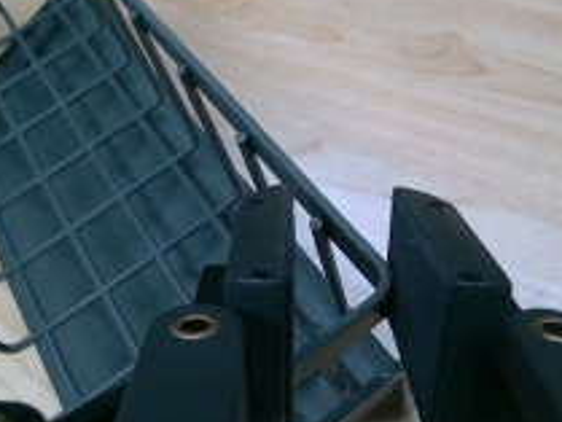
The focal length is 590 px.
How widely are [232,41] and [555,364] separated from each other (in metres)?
0.25

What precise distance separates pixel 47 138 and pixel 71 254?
6.1 cm

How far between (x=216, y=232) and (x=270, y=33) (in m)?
0.12

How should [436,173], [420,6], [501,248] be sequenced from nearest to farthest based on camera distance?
[501,248], [436,173], [420,6]

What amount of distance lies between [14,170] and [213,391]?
221 mm

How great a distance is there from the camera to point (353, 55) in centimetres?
26.5

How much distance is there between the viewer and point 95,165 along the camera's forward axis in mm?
234

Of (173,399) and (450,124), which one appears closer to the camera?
(173,399)

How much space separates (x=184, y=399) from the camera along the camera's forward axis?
0.06 metres

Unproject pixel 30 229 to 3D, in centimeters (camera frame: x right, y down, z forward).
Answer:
(-9.8, 0.7, 23.2)

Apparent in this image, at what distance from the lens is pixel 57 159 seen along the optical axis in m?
0.24

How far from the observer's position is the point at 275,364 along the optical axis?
7.7 cm

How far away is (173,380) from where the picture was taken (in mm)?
61

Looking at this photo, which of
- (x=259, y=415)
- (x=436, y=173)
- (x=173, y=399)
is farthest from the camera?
(x=436, y=173)

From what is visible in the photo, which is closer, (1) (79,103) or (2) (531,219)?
(2) (531,219)

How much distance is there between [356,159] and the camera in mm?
234

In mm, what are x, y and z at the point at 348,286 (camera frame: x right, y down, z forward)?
(24, 27, 209)

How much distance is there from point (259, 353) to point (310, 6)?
0.797 ft

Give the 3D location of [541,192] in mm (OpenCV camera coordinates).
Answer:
(95, -7, 210)

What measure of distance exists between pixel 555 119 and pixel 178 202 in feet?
0.48

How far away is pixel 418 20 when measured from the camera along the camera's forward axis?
10.52 inches

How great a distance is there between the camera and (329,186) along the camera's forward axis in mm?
230

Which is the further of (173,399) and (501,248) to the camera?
(501,248)
